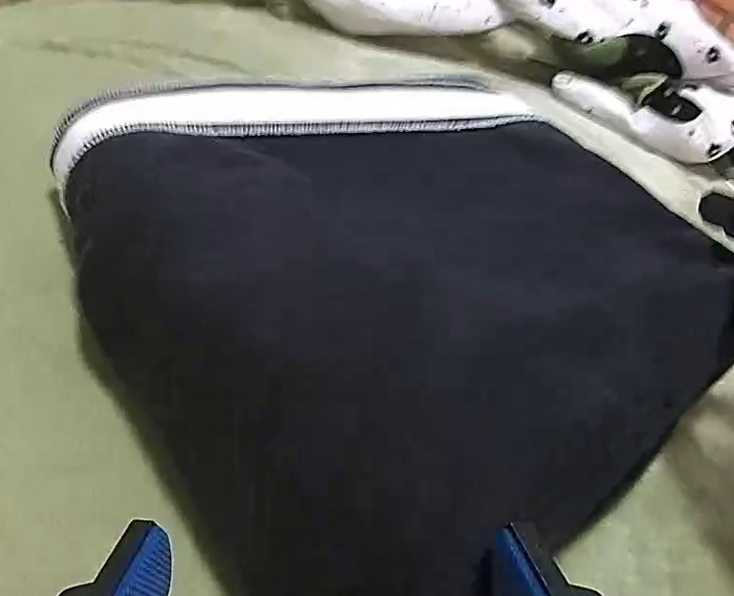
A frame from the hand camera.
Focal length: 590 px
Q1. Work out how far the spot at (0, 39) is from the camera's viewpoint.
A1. 0.452m.

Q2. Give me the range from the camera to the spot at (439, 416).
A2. 0.145m.

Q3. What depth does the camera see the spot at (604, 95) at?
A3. 0.770m.

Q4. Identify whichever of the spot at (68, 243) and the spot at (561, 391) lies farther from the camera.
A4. The spot at (68, 243).

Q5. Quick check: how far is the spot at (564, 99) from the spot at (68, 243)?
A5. 0.735m.

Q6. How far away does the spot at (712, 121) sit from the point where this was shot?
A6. 0.749m.

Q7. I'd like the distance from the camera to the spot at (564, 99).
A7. 0.790m.

